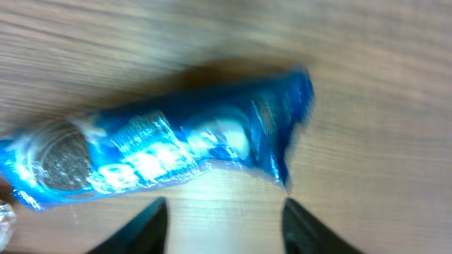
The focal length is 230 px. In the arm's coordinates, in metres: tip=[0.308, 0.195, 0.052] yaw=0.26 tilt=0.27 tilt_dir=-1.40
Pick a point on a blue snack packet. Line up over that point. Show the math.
Blue snack packet: pixel (137, 147)
Going straight down, the gripper lands at: (226, 121)
Gap right in the picture ≈ -0.042 m
Gap up in the picture ≈ 0.008 m, ignoring height (the point only appears below the landing spot because of the viewpoint)
Picture right, in the arm's axes = (cos(yaw), sin(yaw)) = (cos(0.26), sin(0.26)) = (0.966, 0.257)
Picture up, in the arm's axes = (-sin(yaw), cos(yaw)) = (-0.257, 0.966)
Move = gap right × picture right + gap up × picture up = -0.042 × (0.966, 0.257) + 0.008 × (-0.257, 0.966) = (-0.043, -0.003) m
Goal = tip + move = (0.308, 0.195) + (-0.043, -0.003) = (0.265, 0.192) m
Distance to move = √((-0.043)² + (-0.003)²) = 0.043 m
Lined up before the move (within 0.02 m)? 0.043 ≥ 0.02, so no
